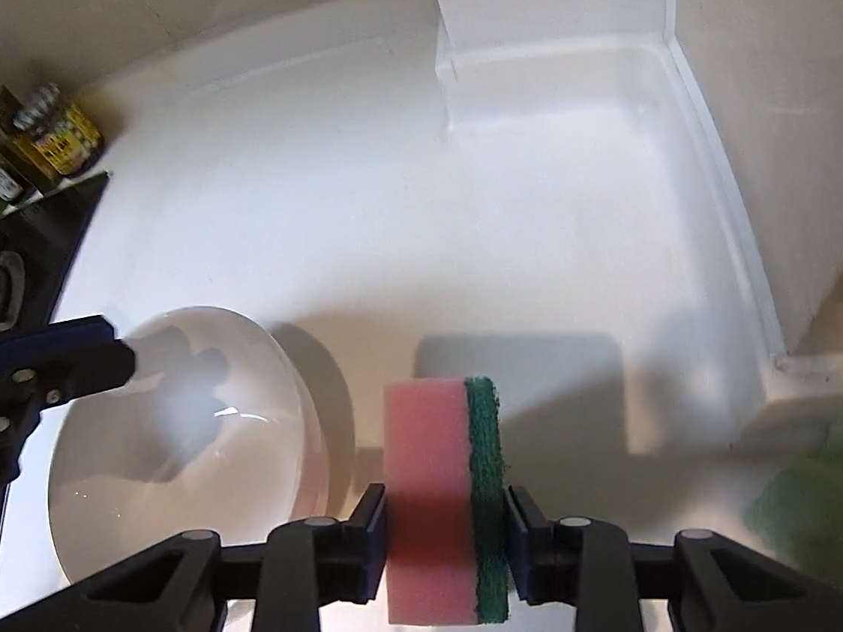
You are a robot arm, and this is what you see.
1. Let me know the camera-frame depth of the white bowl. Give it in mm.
303 millimeters
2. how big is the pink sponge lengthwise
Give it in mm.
64 millimeters
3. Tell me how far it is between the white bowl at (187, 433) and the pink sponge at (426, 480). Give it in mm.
222 millimeters
